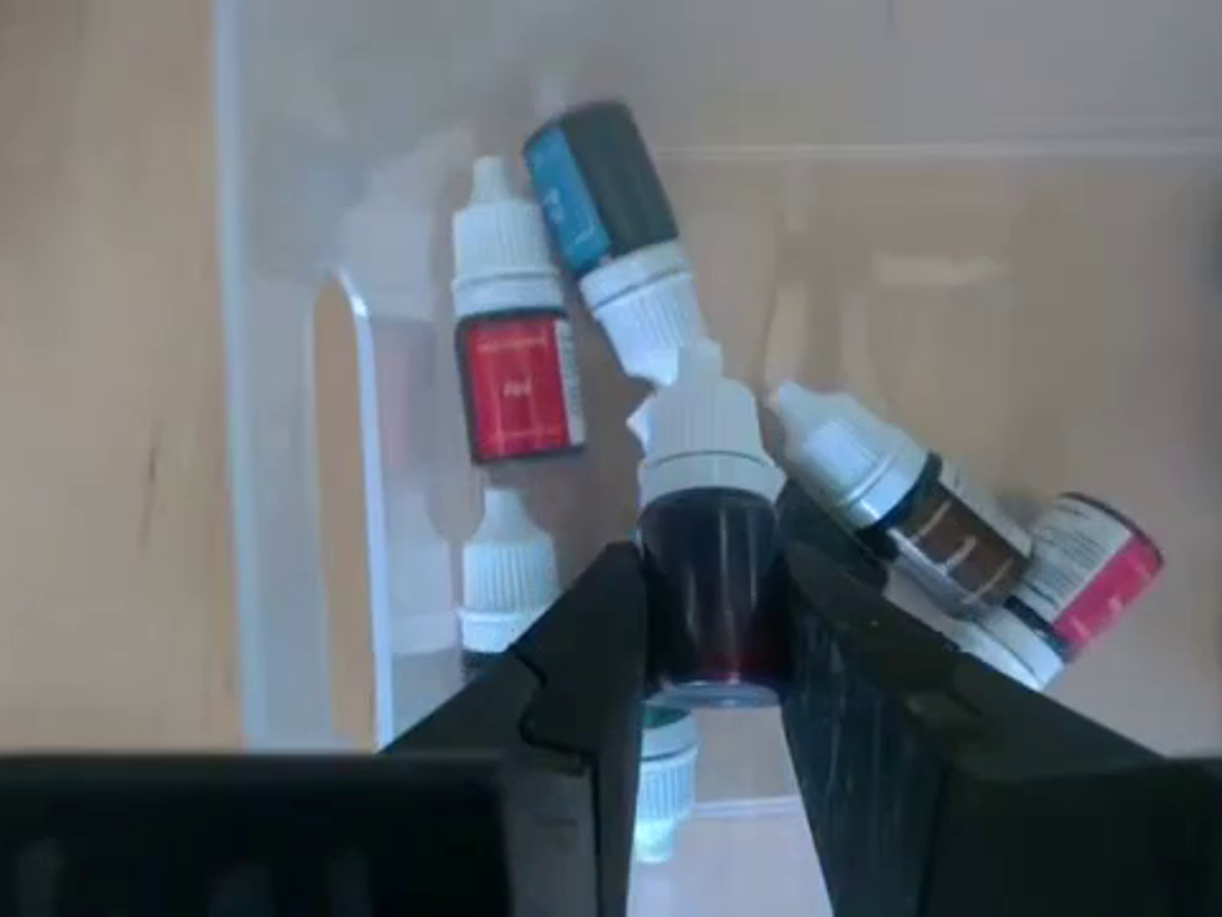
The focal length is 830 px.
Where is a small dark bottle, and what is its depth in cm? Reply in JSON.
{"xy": [709, 475], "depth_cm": 10.1}
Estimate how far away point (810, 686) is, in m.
0.09
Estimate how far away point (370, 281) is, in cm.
14.0
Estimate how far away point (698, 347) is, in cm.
12.3
